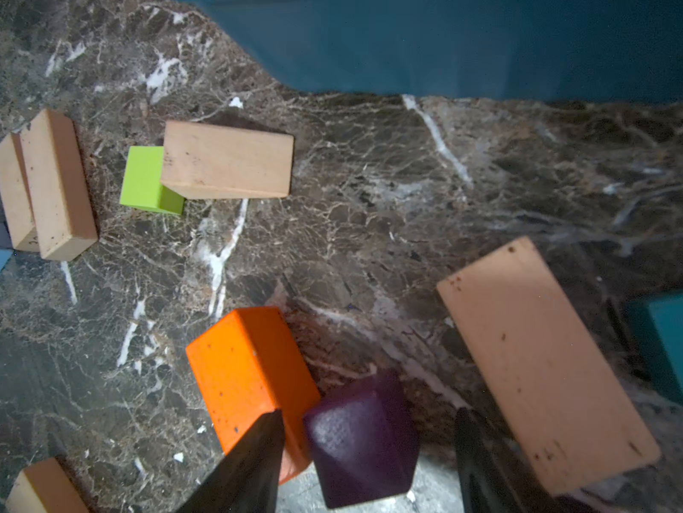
Give the range difference of the spot at (509, 97) relative to the spot at (211, 485). (in centimeters) Reply in plain English.
Answer: The spot at (509, 97) sits 4 cm further back.
Estimate how far the spot at (27, 355) lies from the spot at (509, 97) in the physical scene. (in centimeters) Reply in plain English.
Answer: The distance is about 32 cm.
Does the spot at (561, 72) appear closer to the camera than the spot at (319, 90) in this picture? Reply YES or NO.
Answer: YES
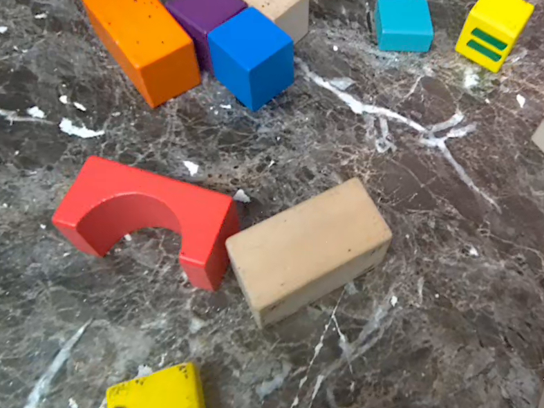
Give the range difference of the spot at (461, 171) relative to the spot at (388, 375). (in centimeters) Reply in plain English.
Answer: The spot at (461, 171) sits 4 cm further back.
Estimate how far the spot at (108, 122) lies from the spot at (437, 341) in the physical scene. (in centimeters) Reply in plain English.
Answer: The distance is about 18 cm.
Does the spot at (229, 81) appear closer to the camera than the spot at (86, 192) in this picture? Reply YES or NO.
Answer: NO
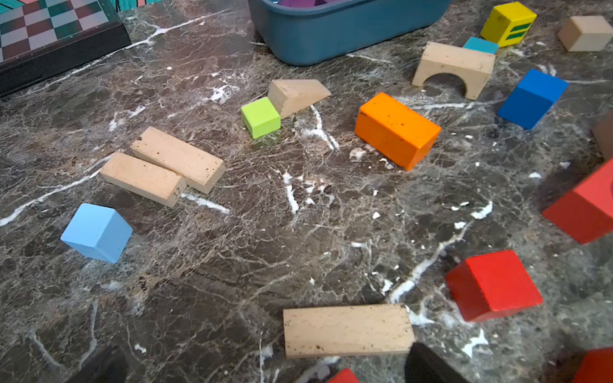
Estimate how far the spot at (394, 247) lies from the spot at (368, 187) in the physical scene. (in centimeters) Reply in plain English.
Answer: The distance is about 5 cm.
Does the spot at (517, 373) appear closer to the camera than the spot at (386, 84) in this picture? Reply YES or NO.
Answer: YES
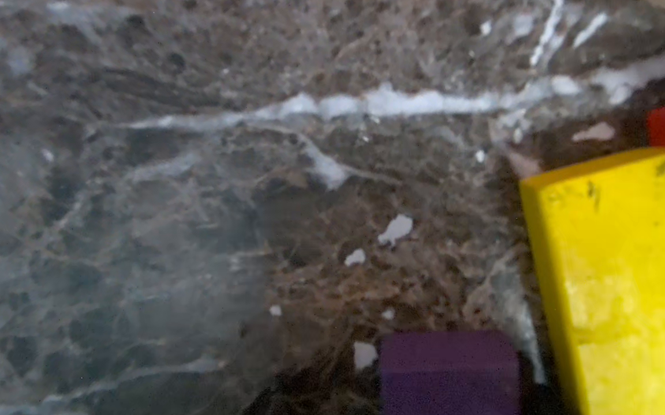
Estimate how far the spot at (455, 136) lies from the spot at (147, 311) in the physical scene. (in centimeters) Reply in plain English.
Answer: The distance is about 8 cm.
Does the spot at (49, 393) appear closer to the camera than the spot at (264, 158) in this picture? Reply YES or NO.
Answer: NO
